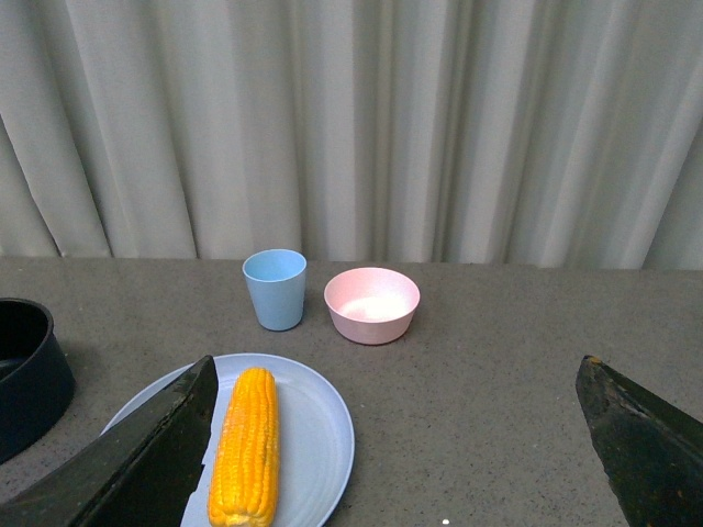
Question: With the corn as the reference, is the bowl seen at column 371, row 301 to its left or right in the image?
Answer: right

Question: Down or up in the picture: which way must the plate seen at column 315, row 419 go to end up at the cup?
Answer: up

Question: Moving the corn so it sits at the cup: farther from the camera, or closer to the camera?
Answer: farther

